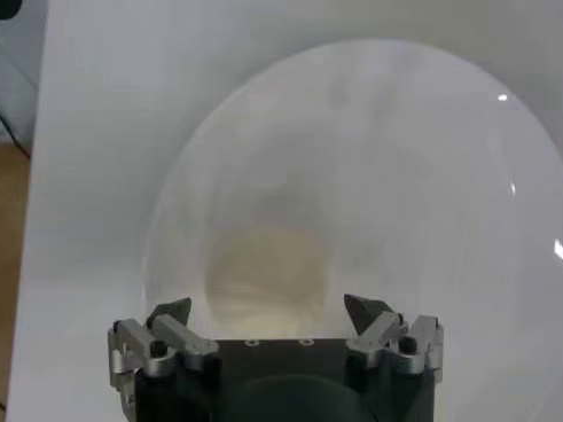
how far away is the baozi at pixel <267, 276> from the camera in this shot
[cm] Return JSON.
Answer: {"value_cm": 26.0}
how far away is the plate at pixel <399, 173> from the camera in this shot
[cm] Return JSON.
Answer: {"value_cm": 27.6}
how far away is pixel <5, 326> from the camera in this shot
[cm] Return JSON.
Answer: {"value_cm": 96.1}
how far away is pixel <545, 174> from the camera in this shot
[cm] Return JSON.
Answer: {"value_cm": 28.3}
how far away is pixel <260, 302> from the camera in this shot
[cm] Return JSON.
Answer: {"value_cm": 25.9}
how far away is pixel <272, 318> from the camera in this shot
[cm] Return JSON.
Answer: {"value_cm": 26.2}
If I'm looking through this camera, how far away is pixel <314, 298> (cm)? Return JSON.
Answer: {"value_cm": 27.0}
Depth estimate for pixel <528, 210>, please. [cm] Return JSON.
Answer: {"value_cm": 28.9}
